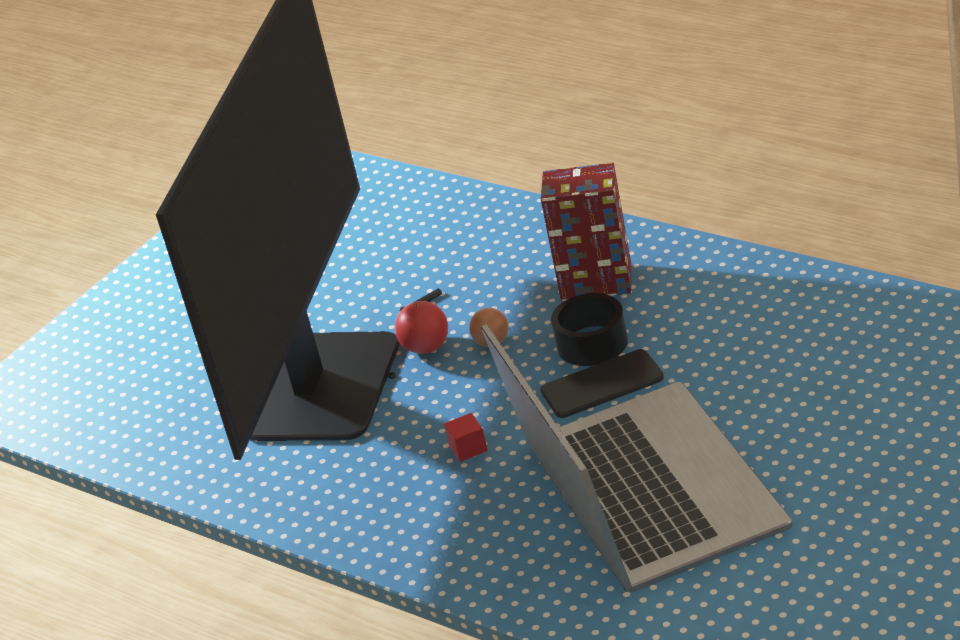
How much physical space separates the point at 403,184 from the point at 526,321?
1.413ft

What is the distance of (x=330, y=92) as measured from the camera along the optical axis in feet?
9.727

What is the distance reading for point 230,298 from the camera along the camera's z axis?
261.2 cm

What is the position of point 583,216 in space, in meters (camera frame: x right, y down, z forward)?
(0.136, -0.136, 2.902)

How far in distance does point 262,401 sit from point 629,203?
1.777 m

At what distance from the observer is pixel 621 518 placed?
2.593 metres

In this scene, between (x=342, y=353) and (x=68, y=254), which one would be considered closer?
(x=342, y=353)

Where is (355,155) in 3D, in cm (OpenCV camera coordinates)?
(-19.1, -25.2, 339.3)

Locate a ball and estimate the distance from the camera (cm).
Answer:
[493,321], 290.0 cm

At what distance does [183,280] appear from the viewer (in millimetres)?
2482

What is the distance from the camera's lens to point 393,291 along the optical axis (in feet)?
10.102

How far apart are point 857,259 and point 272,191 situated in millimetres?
1628

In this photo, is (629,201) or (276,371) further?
(629,201)

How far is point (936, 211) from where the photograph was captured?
414.8cm

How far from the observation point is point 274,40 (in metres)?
2.768

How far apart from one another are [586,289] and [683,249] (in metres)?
0.159

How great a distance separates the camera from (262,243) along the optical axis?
106.89 inches

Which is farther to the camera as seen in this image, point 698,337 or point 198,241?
point 698,337
